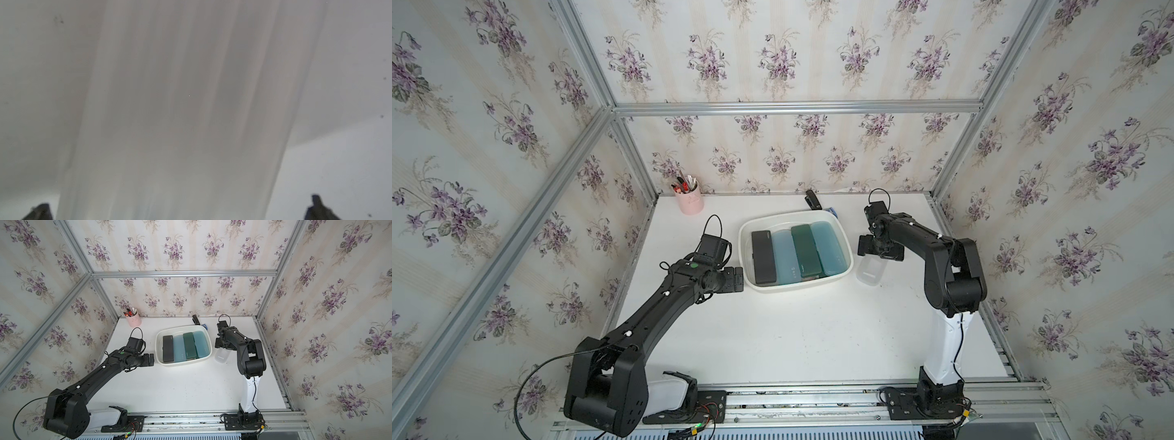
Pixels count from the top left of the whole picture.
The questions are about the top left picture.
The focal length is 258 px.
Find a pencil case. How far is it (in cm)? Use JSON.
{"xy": [189, 83], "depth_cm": 10.6}
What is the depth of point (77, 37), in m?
0.098
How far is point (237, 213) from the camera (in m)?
0.119
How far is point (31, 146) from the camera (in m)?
0.101
